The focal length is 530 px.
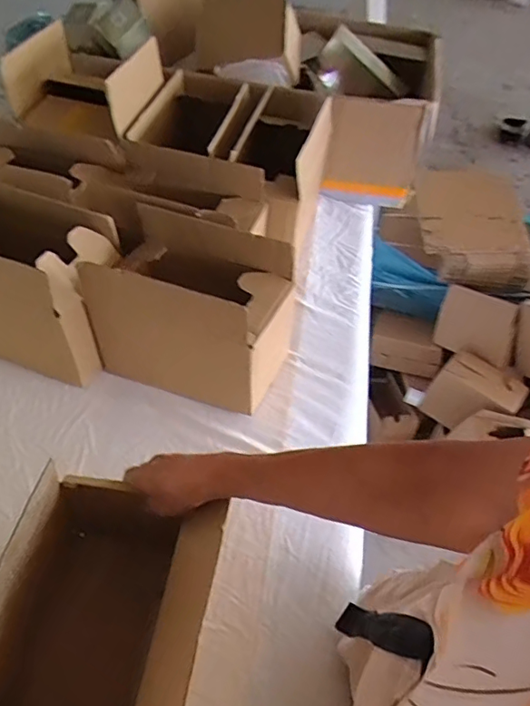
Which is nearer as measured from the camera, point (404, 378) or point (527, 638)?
point (527, 638)

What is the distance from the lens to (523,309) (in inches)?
49.29

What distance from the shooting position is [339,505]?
0.399 meters

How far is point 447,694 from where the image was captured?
9.39 inches

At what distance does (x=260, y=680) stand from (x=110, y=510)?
25.3 cm

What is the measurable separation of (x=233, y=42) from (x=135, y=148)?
0.417m

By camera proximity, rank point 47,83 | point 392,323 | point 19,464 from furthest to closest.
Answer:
point 392,323, point 47,83, point 19,464

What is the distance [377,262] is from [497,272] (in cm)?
30.4

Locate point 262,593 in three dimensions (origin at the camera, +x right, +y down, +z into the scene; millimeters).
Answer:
(-3, 281, 623)

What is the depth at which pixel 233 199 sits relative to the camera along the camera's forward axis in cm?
83.2

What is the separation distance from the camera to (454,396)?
131.7 cm

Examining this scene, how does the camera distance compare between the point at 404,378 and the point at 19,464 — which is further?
the point at 404,378

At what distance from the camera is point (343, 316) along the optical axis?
937 mm

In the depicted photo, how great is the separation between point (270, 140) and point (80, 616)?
80.9 centimetres

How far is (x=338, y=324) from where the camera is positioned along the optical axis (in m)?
0.924

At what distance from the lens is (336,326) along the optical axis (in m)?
0.921

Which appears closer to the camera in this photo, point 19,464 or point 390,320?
point 19,464

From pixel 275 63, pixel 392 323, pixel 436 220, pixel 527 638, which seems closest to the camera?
pixel 527 638

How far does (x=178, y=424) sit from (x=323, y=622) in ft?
1.030

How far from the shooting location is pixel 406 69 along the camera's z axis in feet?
4.043

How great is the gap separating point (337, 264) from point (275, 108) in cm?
31.1

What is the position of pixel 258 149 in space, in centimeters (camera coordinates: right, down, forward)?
(-1.3, -38.4, 100.1)

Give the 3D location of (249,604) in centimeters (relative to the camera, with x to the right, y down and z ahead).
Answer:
(-1.8, 29.1, 61.5)
